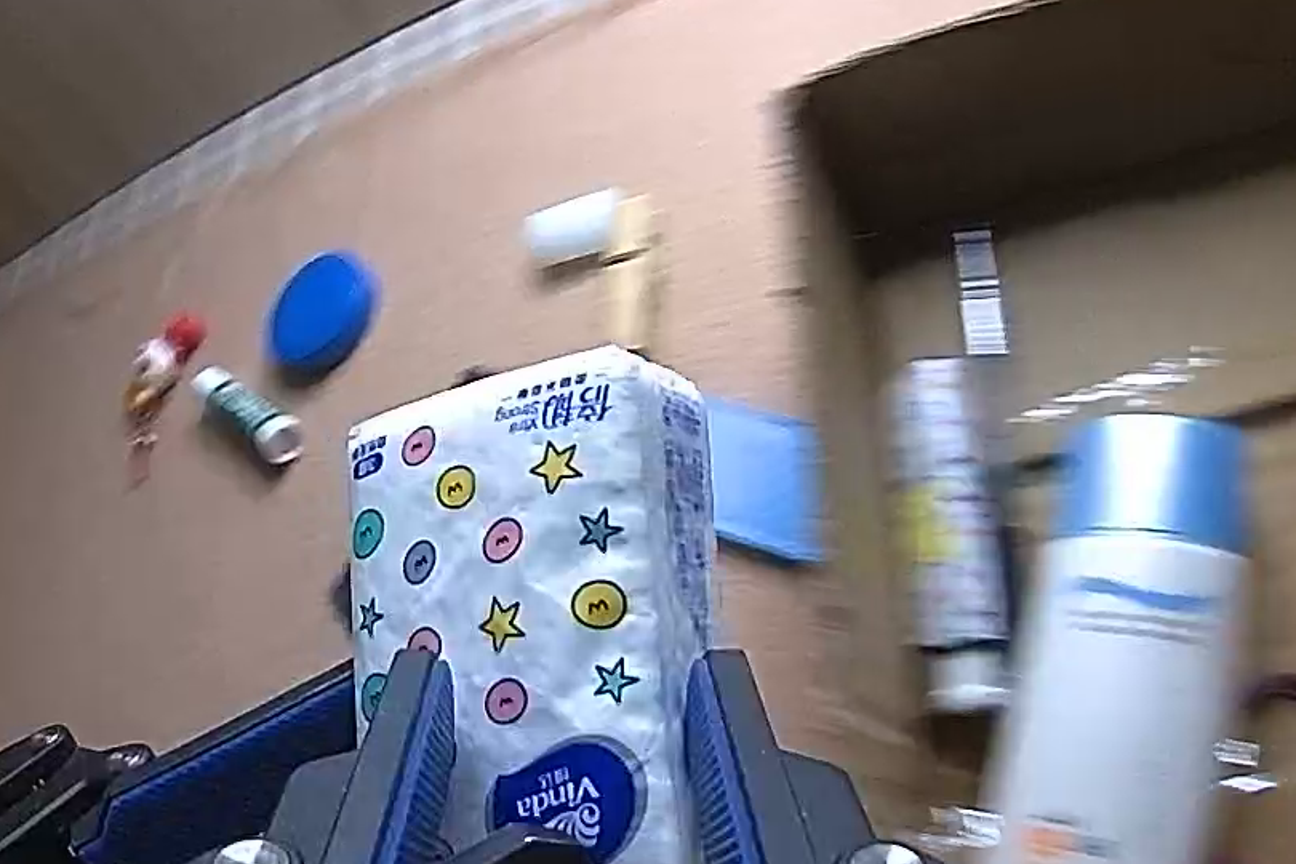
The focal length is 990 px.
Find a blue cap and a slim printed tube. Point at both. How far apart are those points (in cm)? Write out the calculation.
Blue cap: pixel (324, 314), depth ≈ 36.8 cm
Slim printed tube: pixel (944, 533), depth ≈ 20.3 cm
Gap across the image ≈ 18.6 cm
Depth gap = 36.8 - 20.3 = 16.5 cm
Distance = sqrt(gap across the image^2 + depth gap^2) = sqrt(18.6^2 + 16.5^2) = 24.9 cm
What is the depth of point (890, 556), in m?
0.208
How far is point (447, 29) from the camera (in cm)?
44.0
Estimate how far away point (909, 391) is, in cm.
22.0
